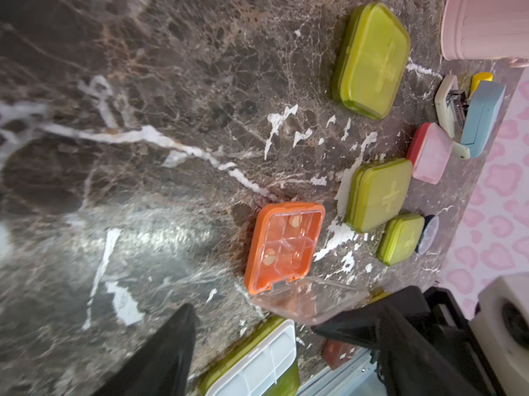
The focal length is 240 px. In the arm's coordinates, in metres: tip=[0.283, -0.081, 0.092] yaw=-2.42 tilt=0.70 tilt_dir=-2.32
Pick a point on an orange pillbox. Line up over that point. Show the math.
Orange pillbox: at (283, 245)
Where the gripper would land: (200, 223)
Error right in the picture ≈ 0.057 m
Error up in the picture ≈ -0.035 m
Picture right, in the arm's axes = (cos(yaw), sin(yaw)) = (cos(-2.42), sin(-2.42)) = (-0.751, -0.661)
Picture up, in the arm's axes = (-sin(yaw), cos(yaw)) = (0.661, -0.751)
Move = error right · picture right + error up · picture up = 0.057 · (-0.751, -0.661) + (-0.035) · (0.661, -0.751) = (-0.066, -0.011) m
Goal = tip + move = (0.283, -0.081) + (-0.066, -0.011) = (0.217, -0.092) m
Distance to move = √((-0.066)² + (-0.011)²) = 0.067 m
Lined up before the move (within 0.02 m)? 0.067 ≥ 0.02, so no
